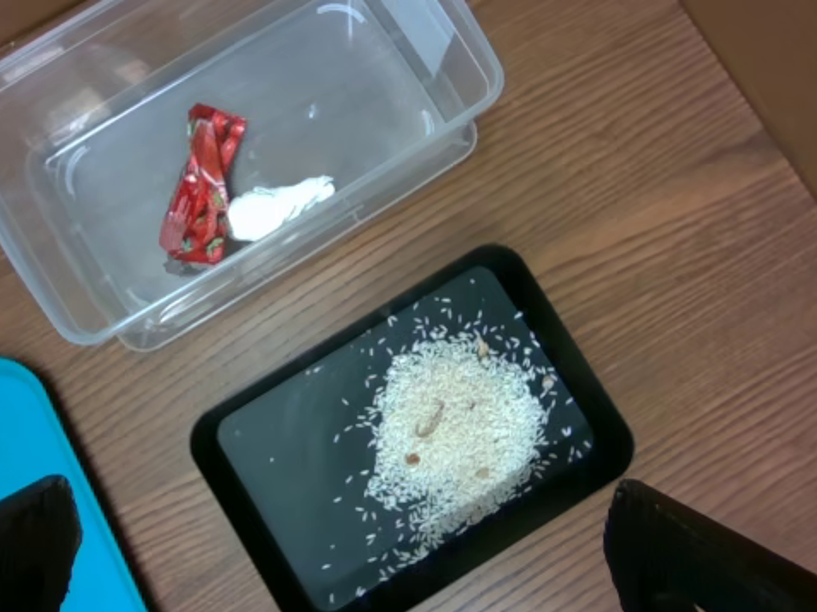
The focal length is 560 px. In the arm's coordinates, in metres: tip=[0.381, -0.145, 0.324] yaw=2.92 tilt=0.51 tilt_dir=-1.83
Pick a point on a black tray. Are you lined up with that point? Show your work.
Black tray: at (272, 460)
Where the gripper would land: (333, 386)
Error right in the image ≈ -0.046 m
Error up in the image ≈ -0.056 m
Image right, in the arm's axes = (cos(yaw), sin(yaw)) = (cos(2.92), sin(2.92)) = (-0.976, 0.220)
Image up, in the arm's axes = (-sin(yaw), cos(yaw)) = (-0.220, -0.976)
Move = error right * image right + error up * image up = -0.046 * (-0.976, 0.220) + (-0.056) * (-0.220, -0.976) = (0.057, 0.045) m
New position = tip + move = (0.381, -0.145) + (0.057, 0.045) = (0.438, -0.100) m
Distance to move = sqrt(0.057^2 + 0.045^2) = 0.073 m
Lined up (within 0.02 m)? 0.073 >= 0.02, so no
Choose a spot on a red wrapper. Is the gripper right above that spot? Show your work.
Red wrapper: at (193, 229)
Where the gripper would land: (333, 386)
Error right in the image ≈ -0.100 m
Error up in the image ≈ 0.113 m
Image right, in the arm's axes = (cos(yaw), sin(yaw)) = (cos(2.92), sin(2.92)) = (-0.976, 0.220)
Image up, in the arm's axes = (-sin(yaw), cos(yaw)) = (-0.220, -0.976)
Move = error right * image right + error up * image up = -0.100 * (-0.976, 0.220) + 0.113 * (-0.220, -0.976) = (0.073, -0.132) m
New position = tip + move = (0.381, -0.145) + (0.073, -0.132) = (0.454, -0.277) m
Distance to move = sqrt(0.073^2 + (-0.132)^2) = 0.151 m
Lined up (within 0.02 m)? 0.151 >= 0.02, so no
